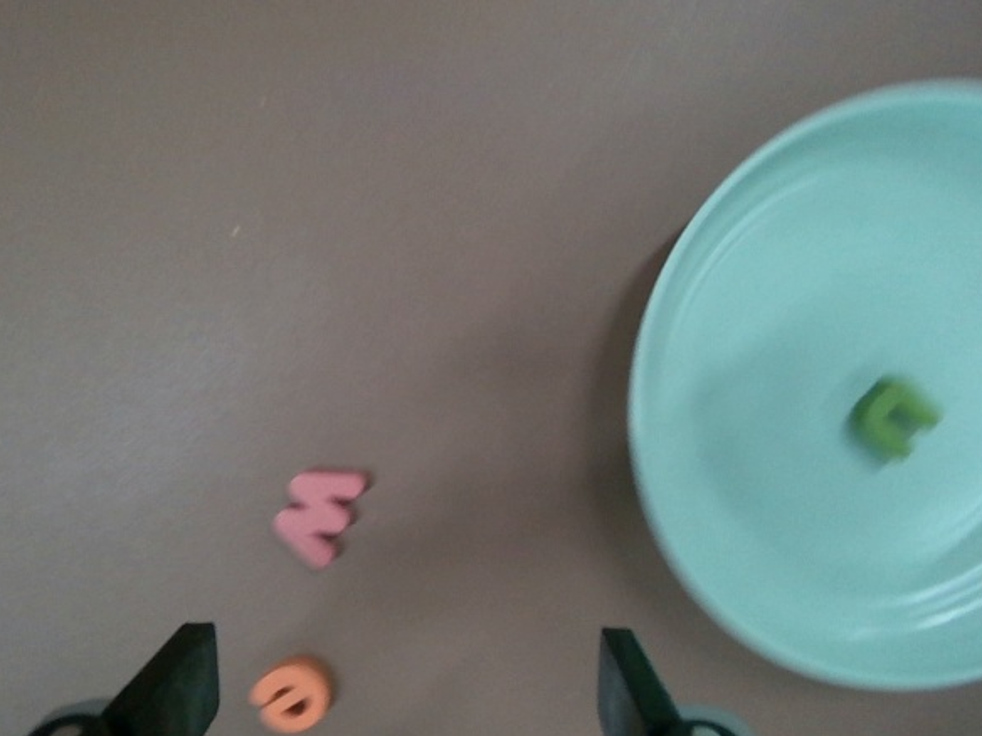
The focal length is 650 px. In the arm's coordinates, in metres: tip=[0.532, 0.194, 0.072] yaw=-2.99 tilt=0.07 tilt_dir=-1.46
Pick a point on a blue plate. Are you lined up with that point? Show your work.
Blue plate: at (828, 276)
Where the gripper would land: (424, 558)
Error right in the picture ≈ 0.145 m
Error up in the picture ≈ 0.101 m
Picture right, in the arm's axes = (cos(yaw), sin(yaw)) = (cos(-2.99), sin(-2.99)) = (-0.989, -0.151)
Picture up, in the arm's axes = (-sin(yaw), cos(yaw)) = (0.151, -0.989)
Move = error right × picture right + error up × picture up = 0.145 × (-0.989, -0.151) + 0.101 × (0.151, -0.989) = (-0.128, -0.122) m
New position = tip + move = (0.532, 0.194) + (-0.128, -0.122) = (0.404, 0.072) m
Distance to move = √((-0.128)² + (-0.122)²) = 0.177 m
Lined up (within 0.02 m)? 0.177 ≥ 0.02, so no
